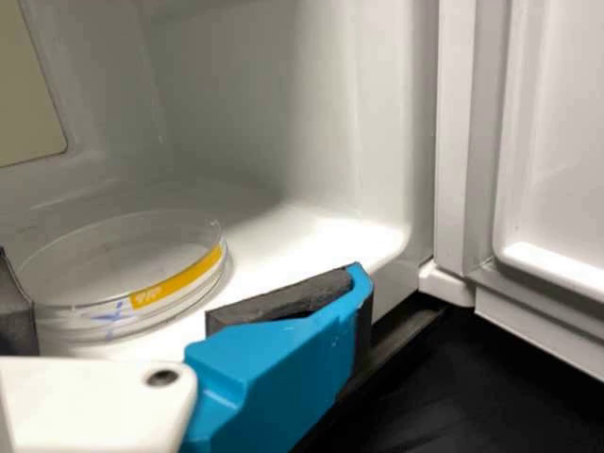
Tell me if point (600, 105) is farther away than point (432, 419).
A: Yes B: No
B
I need to know if point (93, 312) is closer than 9.1 cm to the camera.
A: Yes B: No
B
Estimate the camera's range to point (425, 261).
A: 41 cm B: 24 cm
B
Are the camera and point (474, 391) separated by more than 30 cm?
A: No B: Yes
A
